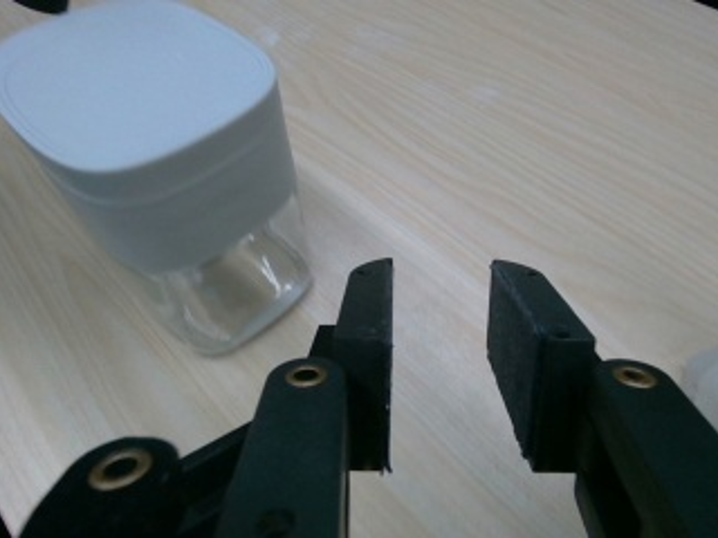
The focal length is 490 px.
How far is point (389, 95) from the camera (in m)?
0.34
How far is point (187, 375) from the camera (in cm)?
21.4
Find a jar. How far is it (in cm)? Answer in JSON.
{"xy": [153, 146], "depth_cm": 13.0}
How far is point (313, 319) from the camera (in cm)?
23.3
